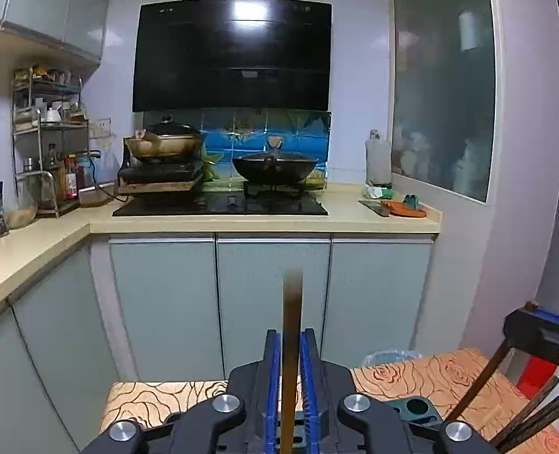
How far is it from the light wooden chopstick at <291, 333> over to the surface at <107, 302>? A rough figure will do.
Roughly 113 centimeters in a straight line.

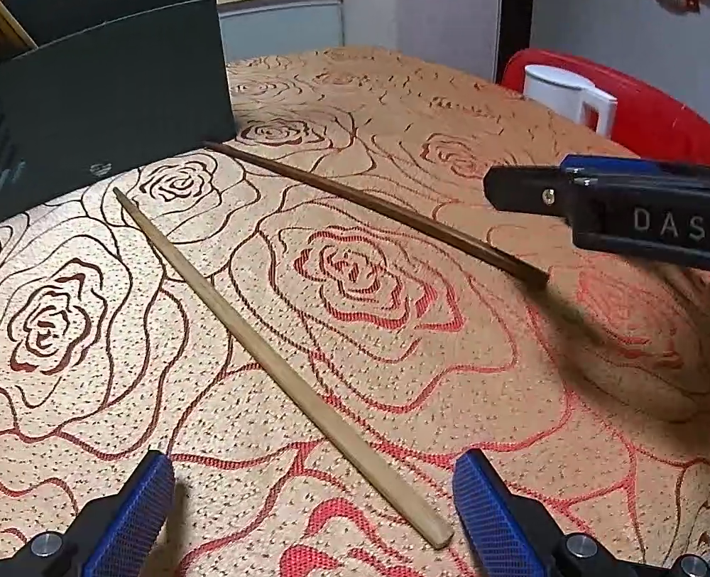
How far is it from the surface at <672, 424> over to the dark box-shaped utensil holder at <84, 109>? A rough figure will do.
Roughly 36 centimeters in a straight line.

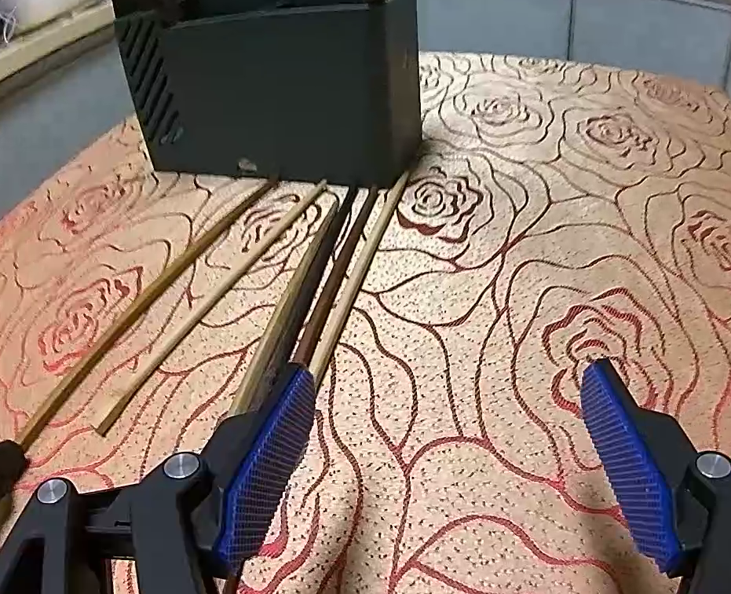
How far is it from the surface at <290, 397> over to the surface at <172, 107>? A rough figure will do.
Roughly 28 centimeters in a straight line.

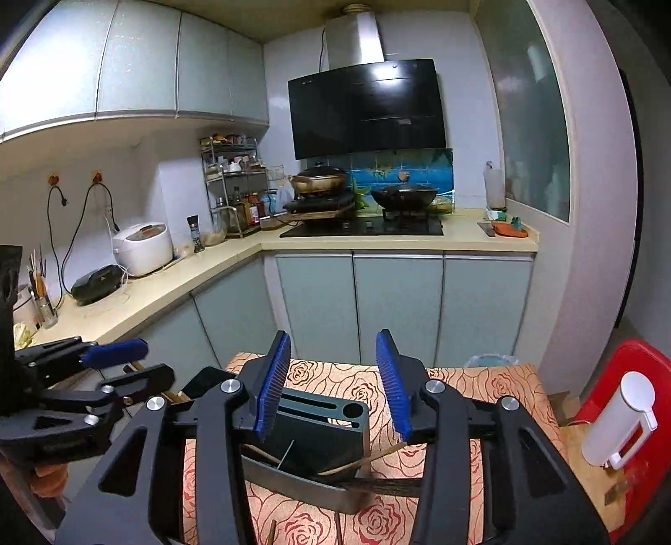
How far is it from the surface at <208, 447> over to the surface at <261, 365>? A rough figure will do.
Roughly 4 centimeters in a straight line.

